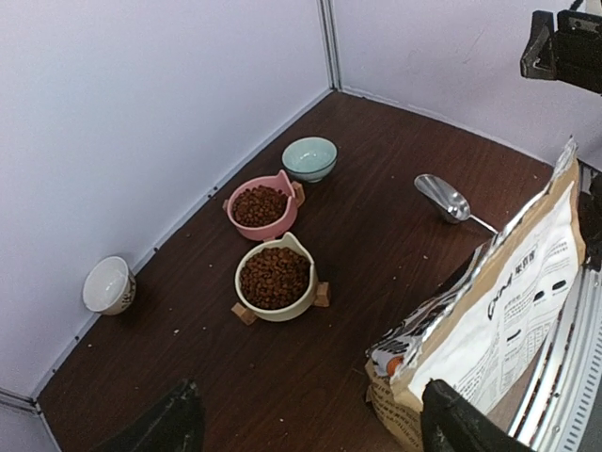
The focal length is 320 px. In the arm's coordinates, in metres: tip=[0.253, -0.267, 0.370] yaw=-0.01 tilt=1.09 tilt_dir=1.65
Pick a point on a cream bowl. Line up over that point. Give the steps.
Cream bowl: at (282, 314)
Where the gripper would land: (355, 434)
Offset right in the image ≈ -0.095 m
Offset up in the image ≈ 0.168 m
Image right, in the arm's axes = (cos(yaw), sin(yaw)) = (cos(-0.01), sin(-0.01)) = (1.000, -0.010)
Image up, in the arm's axes = (-sin(yaw), cos(yaw)) = (0.010, 1.000)
Move = offset right * image right + offset up * image up = -0.095 * (1.000, -0.010) + 0.168 * (0.010, 1.000) = (-0.093, 0.169) m
Goal = tip + move = (0.253, -0.267) + (-0.093, 0.169) = (0.160, -0.098) m
Length of the move = sqrt((-0.093)^2 + 0.169^2) = 0.193 m
Lined up before the move (within 0.02 m)? 0.193 >= 0.02, so no
